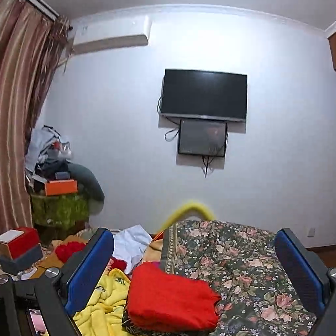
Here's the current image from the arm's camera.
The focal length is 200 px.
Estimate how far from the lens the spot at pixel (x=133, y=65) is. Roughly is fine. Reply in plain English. Looking through the camera, the spot at pixel (x=133, y=65) is about 179 cm away.
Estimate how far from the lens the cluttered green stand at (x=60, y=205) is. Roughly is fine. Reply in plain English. Looking through the camera, the cluttered green stand at (x=60, y=205) is about 146 cm away.
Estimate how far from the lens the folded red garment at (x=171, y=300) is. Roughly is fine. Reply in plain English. Looking through the camera, the folded red garment at (x=171, y=300) is about 45 cm away.
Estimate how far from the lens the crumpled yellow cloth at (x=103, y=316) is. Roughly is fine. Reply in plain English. Looking through the camera, the crumpled yellow cloth at (x=103, y=316) is about 42 cm away.
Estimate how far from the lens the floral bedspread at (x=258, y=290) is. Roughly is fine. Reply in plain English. Looking through the camera, the floral bedspread at (x=258, y=290) is about 50 cm away.
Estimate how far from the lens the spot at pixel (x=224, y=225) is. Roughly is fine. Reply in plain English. Looking through the camera, the spot at pixel (x=224, y=225) is about 99 cm away.
